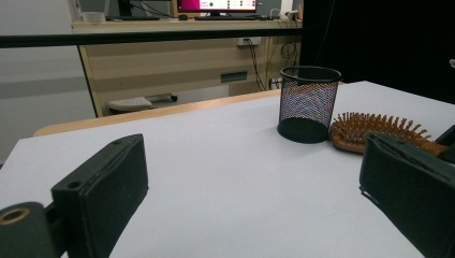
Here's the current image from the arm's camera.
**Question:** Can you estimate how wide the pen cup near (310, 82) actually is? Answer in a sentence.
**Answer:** To fit around the pen cup near (310, 82), the fingers should spread 7.4 cm.

